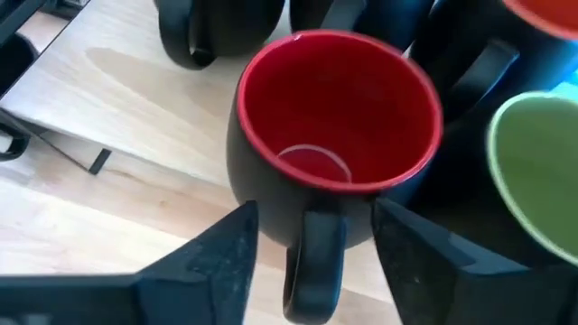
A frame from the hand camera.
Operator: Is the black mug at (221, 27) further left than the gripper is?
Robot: Yes
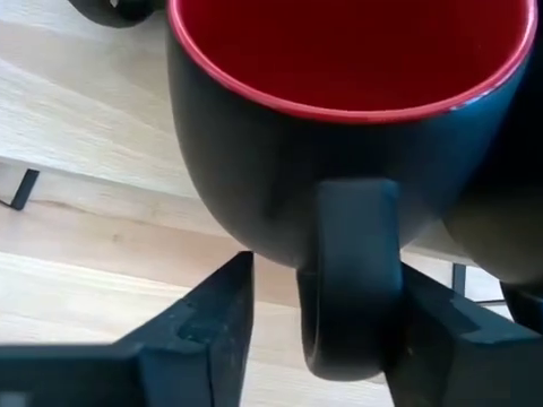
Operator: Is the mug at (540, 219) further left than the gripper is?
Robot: No
